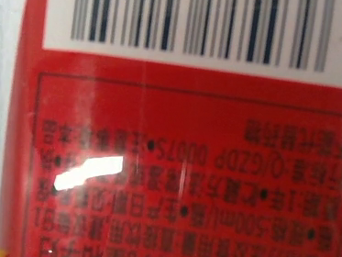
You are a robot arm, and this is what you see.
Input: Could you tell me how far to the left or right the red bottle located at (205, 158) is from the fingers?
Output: 0.4 centimeters right, more or less.
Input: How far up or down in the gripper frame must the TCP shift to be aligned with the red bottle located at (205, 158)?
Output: Just 4.3 centimeters up.
